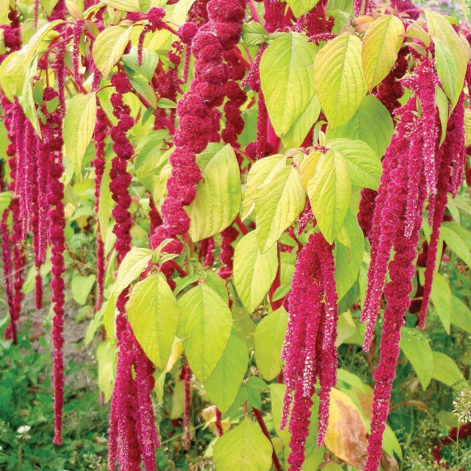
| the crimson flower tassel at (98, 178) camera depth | 1.037 meters |
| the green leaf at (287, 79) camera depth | 0.889 meters |
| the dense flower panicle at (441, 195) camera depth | 0.834 meters |
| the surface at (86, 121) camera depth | 0.940 meters |
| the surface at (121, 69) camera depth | 0.990 meters |
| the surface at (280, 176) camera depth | 0.807 meters |
